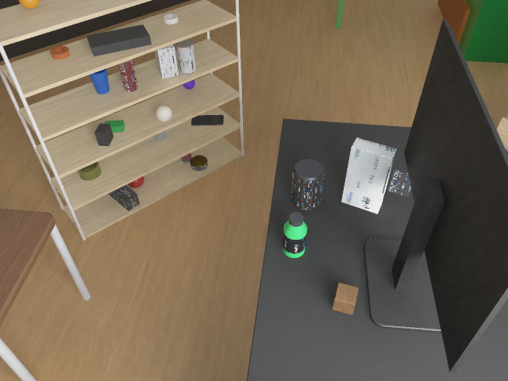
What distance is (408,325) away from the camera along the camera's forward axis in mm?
888

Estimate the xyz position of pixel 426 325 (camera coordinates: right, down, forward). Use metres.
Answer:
(0.335, 0.263, 0.886)

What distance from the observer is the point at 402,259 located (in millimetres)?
900

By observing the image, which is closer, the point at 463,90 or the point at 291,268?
the point at 463,90

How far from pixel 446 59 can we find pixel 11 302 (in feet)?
3.983

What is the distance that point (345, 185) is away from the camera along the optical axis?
109.1 centimetres

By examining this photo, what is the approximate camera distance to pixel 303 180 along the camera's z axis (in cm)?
104.2

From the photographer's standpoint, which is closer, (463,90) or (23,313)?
(463,90)

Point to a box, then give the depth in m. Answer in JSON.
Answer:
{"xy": [367, 175], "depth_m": 1.039}

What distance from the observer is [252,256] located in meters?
1.890

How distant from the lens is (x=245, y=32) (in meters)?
3.292

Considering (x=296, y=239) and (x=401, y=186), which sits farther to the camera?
(x=401, y=186)

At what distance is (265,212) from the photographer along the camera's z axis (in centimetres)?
206.3

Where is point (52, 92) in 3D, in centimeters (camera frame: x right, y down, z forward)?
(-122.1, -59.5, 277.3)

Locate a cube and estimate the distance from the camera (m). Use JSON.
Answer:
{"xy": [345, 298], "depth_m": 0.895}

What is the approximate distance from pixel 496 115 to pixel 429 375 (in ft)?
7.071

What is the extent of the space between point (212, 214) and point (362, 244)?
1.106 metres

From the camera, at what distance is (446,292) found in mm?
719

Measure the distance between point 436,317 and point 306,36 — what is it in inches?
106.63
